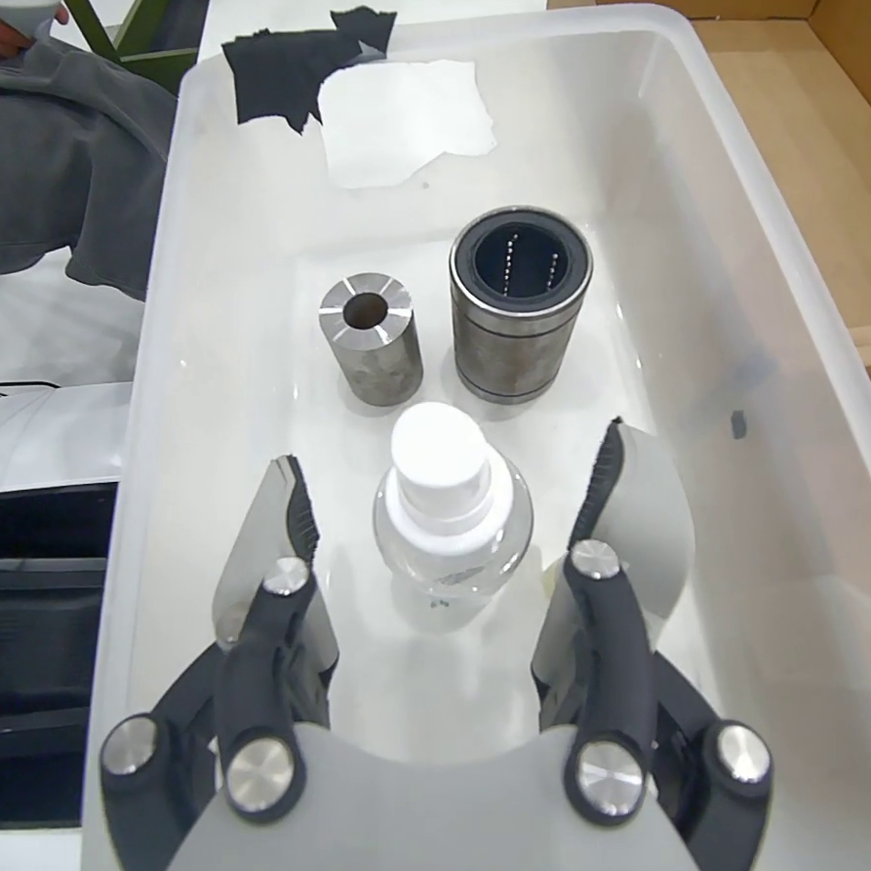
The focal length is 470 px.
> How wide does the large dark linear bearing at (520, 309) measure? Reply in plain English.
It measures about 0.046 meters.
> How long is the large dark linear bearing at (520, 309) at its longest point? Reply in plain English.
close to 0.079 meters
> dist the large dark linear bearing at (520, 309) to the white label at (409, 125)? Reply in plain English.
About 0.113 meters.
